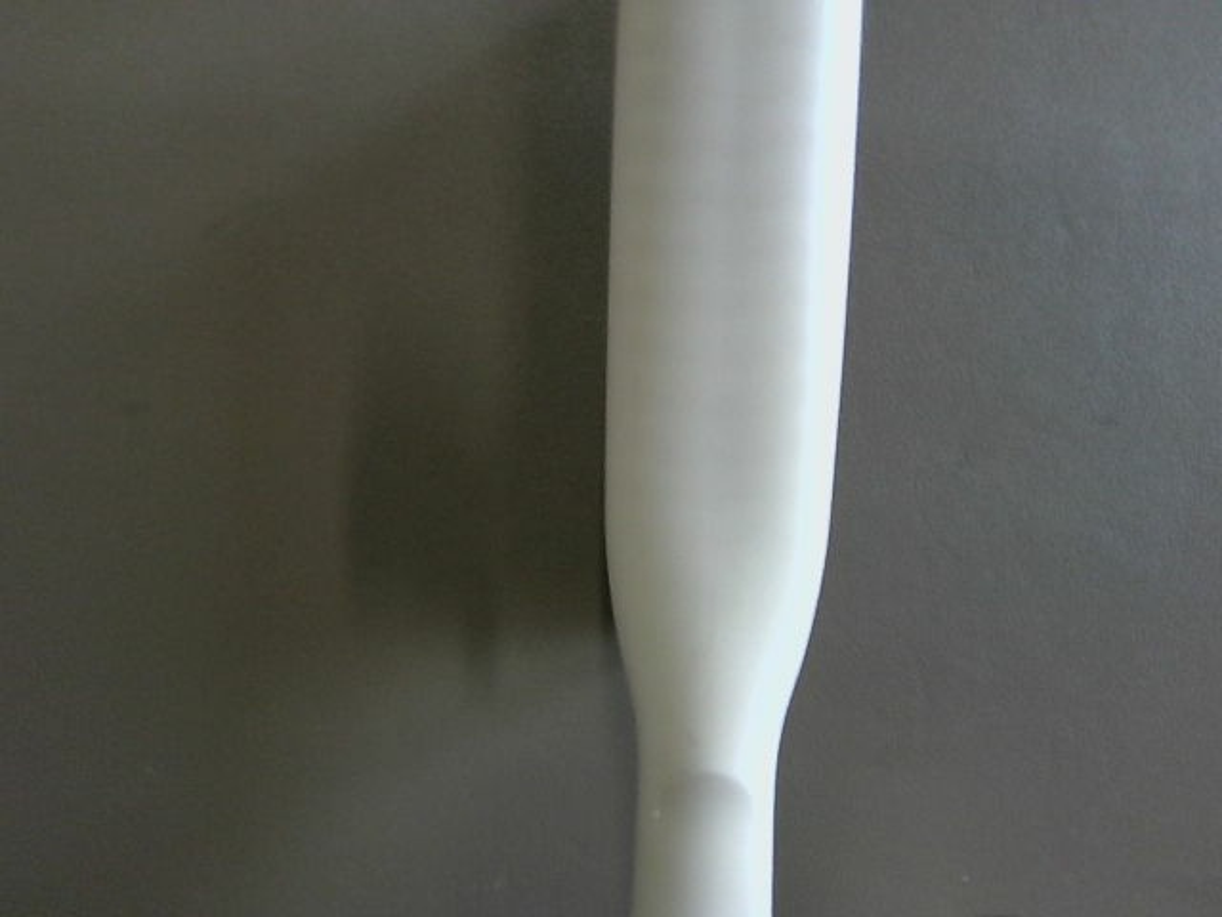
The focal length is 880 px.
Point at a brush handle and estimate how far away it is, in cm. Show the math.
Position in the image: (736, 90)
Edge pixels: (608, 451), (833, 462)
Size in pixels = sqrt((833 - 608)^2 + (462 - 451)^2) = 225 px
True size ≈ 3.8 cm
Depth = focal length * true size / size in pixels = 880 * 3.8 / 225 = 14.9 cm
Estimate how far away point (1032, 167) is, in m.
0.192
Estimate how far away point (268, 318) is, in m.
0.208
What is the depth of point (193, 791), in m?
0.220
